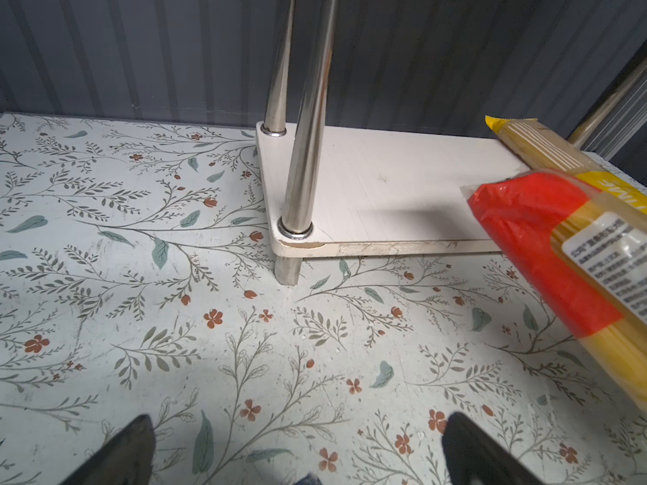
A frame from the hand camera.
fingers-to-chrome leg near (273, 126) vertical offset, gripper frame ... 2.6 in up
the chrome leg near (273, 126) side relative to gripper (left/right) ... left
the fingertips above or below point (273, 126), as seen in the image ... below
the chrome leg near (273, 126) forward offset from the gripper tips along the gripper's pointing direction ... 12.1 in
